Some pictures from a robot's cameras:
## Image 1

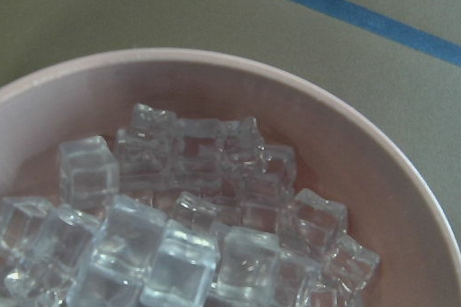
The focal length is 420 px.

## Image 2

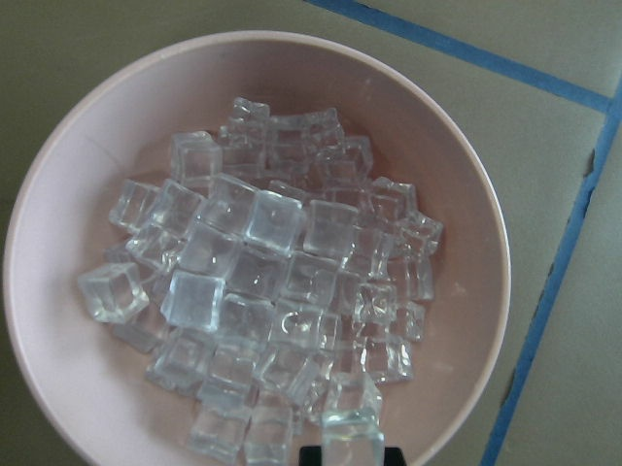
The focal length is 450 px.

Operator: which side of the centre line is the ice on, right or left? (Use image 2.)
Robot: left
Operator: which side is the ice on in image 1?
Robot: left
